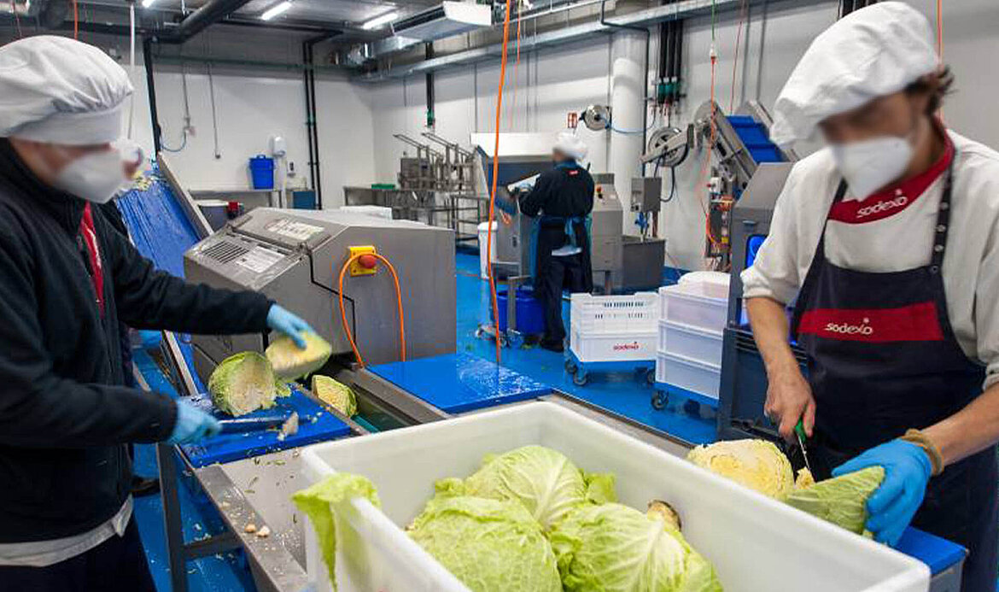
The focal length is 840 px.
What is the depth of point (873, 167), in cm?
90.9
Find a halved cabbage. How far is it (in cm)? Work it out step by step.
Location: (748, 465)
Opposite edges: (692, 450), (793, 478)
Span in pixels = √((793 − 692)² + (478 − 450)²) = 105 px
Actual span ≈ 18.4 cm
Distance = focal length × actual span / span in pixels = 840 × 18.4 / 105 = 147.2 cm
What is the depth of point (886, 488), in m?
1.22
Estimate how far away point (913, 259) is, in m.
1.51
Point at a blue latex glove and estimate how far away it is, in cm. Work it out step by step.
Location: (893, 486)
Opposite edges: (888, 544), (897, 440)
Span in pixels = √((897 − 888)² + (544 − 440)²) = 104 px
Actual span ≈ 15.5 cm
Distance = focal length × actual span / span in pixels = 840 × 15.5 / 104 = 125.2 cm
